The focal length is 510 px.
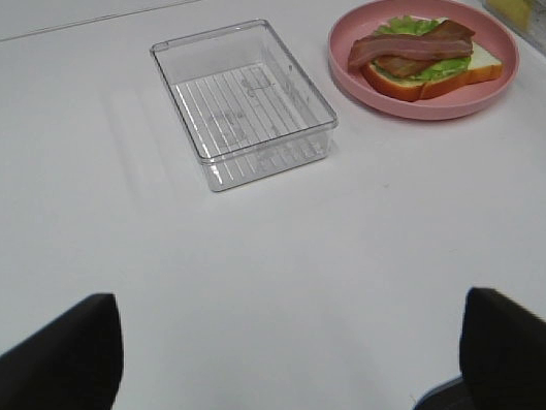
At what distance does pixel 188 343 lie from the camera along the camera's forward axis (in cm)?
38.2

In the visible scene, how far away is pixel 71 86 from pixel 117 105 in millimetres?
66

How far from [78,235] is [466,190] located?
1.144 feet

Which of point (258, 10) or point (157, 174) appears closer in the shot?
point (157, 174)

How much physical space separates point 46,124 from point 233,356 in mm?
329

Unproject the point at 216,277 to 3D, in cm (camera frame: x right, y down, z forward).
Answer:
(-4.6, 5.9, 41.8)

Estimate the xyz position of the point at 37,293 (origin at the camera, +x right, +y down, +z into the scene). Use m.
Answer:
(-0.185, 0.070, 0.414)

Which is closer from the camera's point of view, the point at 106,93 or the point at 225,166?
the point at 225,166

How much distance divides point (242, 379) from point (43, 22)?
0.54 m

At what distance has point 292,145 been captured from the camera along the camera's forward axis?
0.47m

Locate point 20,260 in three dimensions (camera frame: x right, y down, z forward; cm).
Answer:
(-20.9, 4.6, 43.4)

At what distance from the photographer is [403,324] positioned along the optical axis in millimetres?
386

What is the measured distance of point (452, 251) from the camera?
0.42 m

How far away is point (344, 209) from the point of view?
18.05 inches

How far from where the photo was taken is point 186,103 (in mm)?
558

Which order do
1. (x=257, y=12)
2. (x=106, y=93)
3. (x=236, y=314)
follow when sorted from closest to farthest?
1. (x=236, y=314)
2. (x=106, y=93)
3. (x=257, y=12)

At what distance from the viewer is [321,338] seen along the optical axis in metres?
0.38

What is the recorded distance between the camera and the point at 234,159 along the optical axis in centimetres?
45.9

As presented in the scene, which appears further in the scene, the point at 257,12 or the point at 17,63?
the point at 257,12

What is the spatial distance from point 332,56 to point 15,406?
0.54m

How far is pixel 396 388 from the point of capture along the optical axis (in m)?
0.36

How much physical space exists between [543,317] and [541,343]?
341mm

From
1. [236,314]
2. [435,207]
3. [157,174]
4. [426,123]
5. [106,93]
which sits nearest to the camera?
[236,314]
